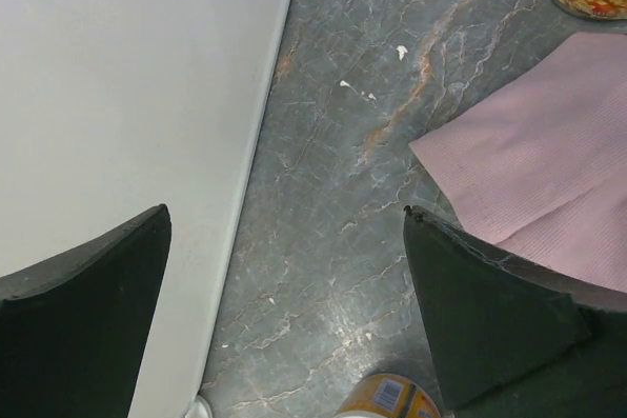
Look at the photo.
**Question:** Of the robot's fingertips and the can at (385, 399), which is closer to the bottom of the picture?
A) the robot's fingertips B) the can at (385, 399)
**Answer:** B)

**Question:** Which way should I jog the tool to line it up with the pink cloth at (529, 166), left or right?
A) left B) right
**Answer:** B)

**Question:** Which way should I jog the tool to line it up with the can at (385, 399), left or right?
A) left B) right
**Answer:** B)

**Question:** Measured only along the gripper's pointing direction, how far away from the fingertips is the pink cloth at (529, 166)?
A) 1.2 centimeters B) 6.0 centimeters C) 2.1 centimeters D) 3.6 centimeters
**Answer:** B)

